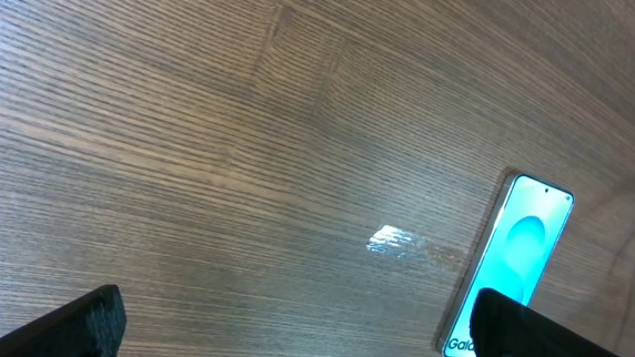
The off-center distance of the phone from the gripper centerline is 166 mm right.
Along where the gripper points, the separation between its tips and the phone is 153 mm.
